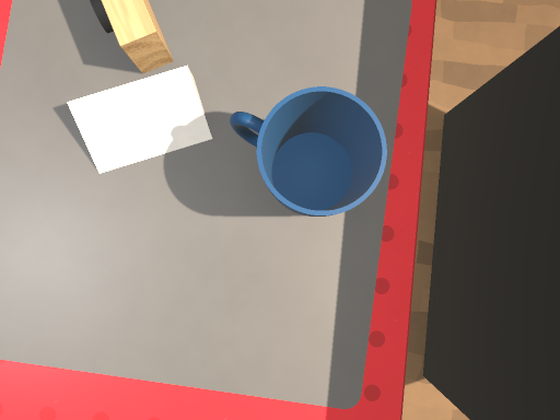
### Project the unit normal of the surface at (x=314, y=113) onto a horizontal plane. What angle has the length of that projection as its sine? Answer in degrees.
87

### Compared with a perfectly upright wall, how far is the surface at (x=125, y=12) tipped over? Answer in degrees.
90

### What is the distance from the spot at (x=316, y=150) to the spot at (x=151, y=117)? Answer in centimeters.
15.0

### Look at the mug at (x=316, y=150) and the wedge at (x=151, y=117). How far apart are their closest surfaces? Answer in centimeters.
4.4

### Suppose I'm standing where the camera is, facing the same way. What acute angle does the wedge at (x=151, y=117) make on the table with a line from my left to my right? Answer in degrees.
17

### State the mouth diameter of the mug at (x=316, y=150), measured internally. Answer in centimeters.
8.3

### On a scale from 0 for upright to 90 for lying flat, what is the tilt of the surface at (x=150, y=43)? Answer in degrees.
0

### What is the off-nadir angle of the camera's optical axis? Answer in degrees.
3

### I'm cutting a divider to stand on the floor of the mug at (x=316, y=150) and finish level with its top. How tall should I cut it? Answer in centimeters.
11.0

